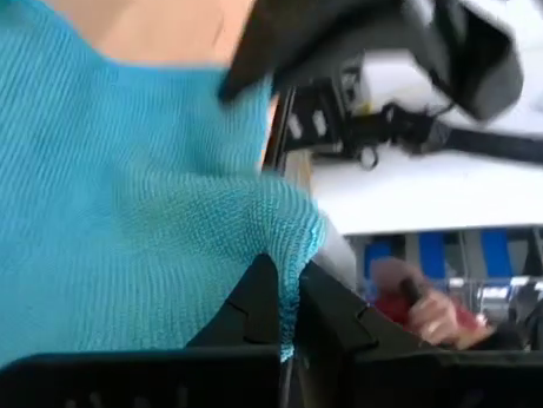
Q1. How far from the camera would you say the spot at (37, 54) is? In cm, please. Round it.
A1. 14 centimeters

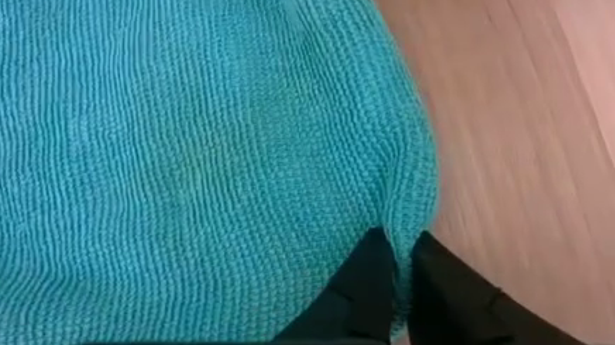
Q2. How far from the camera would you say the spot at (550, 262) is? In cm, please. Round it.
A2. 10 centimeters

